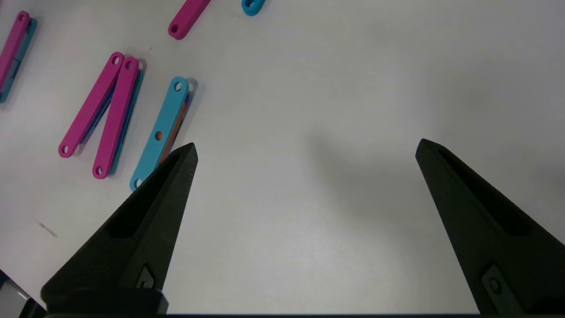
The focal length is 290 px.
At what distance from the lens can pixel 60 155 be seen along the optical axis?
0.310 meters

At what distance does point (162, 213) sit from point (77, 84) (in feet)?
1.092

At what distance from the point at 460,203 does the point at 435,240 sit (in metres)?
0.129

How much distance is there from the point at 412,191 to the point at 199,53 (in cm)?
23.2

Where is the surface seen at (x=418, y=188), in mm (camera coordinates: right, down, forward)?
(98, 19, 209)

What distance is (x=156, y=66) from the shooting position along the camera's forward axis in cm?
29.8

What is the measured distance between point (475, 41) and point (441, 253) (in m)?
0.156

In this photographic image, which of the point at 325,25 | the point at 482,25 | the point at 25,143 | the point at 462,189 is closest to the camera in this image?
the point at 462,189

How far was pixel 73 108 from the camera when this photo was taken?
12.93 inches

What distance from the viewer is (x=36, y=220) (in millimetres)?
328

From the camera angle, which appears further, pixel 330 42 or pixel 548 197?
pixel 330 42

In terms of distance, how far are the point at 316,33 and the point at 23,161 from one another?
1.229ft

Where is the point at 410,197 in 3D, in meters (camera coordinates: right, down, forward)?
(0.092, 0.025, 0.210)

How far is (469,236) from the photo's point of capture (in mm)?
86

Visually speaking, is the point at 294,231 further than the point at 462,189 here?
Yes

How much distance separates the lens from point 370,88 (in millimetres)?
229

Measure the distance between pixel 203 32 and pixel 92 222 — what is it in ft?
0.749

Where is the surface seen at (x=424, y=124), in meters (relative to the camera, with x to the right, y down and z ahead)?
(0.104, -0.028, 0.213)

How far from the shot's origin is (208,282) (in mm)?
250

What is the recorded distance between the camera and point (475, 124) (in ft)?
0.667

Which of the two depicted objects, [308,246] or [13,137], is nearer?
[308,246]

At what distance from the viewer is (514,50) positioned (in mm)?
202

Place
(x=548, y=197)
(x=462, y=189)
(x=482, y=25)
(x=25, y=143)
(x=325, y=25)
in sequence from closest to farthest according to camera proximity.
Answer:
1. (x=462, y=189)
2. (x=548, y=197)
3. (x=482, y=25)
4. (x=325, y=25)
5. (x=25, y=143)
